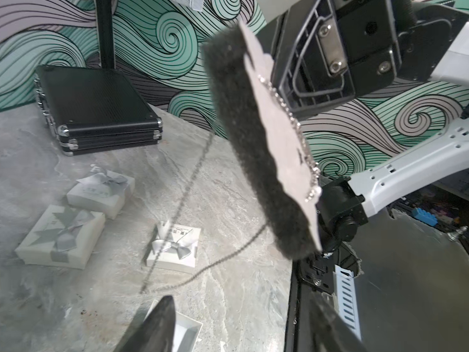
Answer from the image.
Prompt: How far does the hand have to reach forward to get level with the box near (59, 242)?
Response: 15.3 centimeters

Prompt: Compared with the jaws, is the box near (59, 242) on the left or the right?
Response: left

